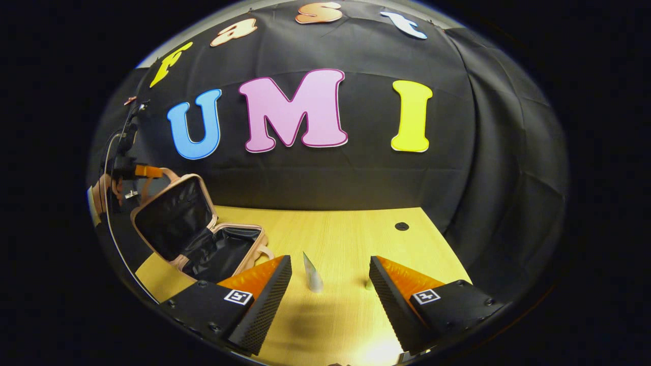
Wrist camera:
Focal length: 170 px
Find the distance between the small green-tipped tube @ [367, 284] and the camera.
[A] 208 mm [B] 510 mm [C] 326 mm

[C] 326 mm

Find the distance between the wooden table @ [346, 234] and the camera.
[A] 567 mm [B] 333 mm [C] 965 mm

[A] 567 mm

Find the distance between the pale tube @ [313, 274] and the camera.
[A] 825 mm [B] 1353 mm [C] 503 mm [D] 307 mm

[D] 307 mm

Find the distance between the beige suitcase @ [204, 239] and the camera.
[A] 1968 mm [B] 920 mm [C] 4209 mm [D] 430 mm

[D] 430 mm

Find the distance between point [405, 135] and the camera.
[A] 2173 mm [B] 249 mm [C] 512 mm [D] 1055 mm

[C] 512 mm

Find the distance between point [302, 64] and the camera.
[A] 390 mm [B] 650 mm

[A] 390 mm

